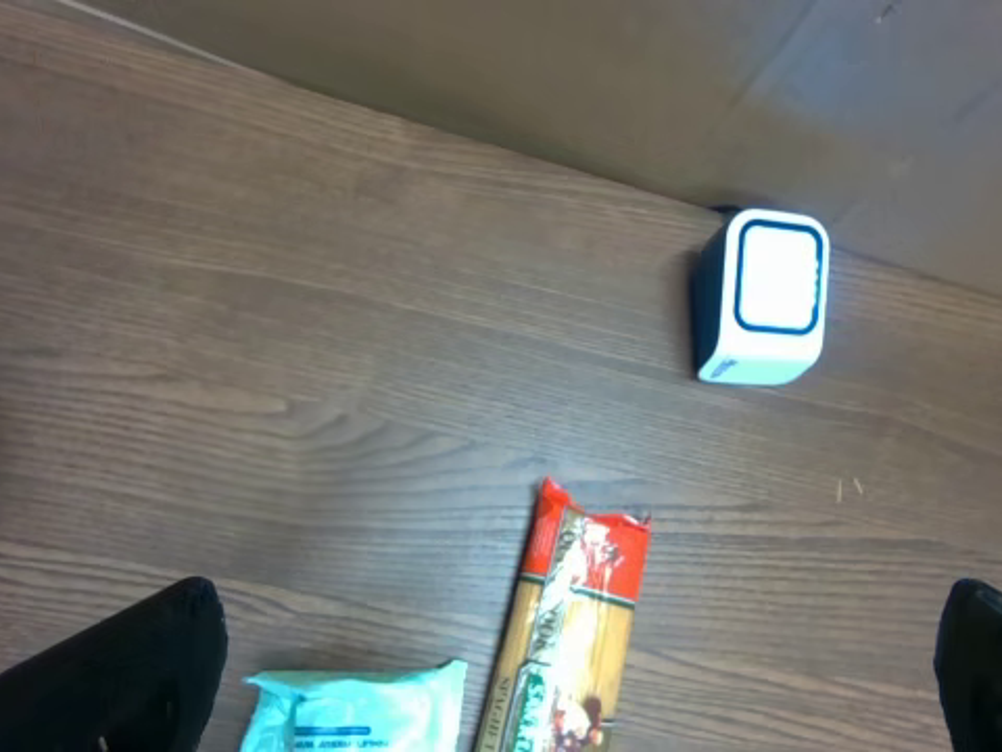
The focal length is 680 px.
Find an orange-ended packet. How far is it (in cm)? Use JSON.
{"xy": [552, 702], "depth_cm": 43.0}
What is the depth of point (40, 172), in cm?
48.0
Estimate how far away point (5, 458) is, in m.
0.42
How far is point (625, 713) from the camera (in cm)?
47.3
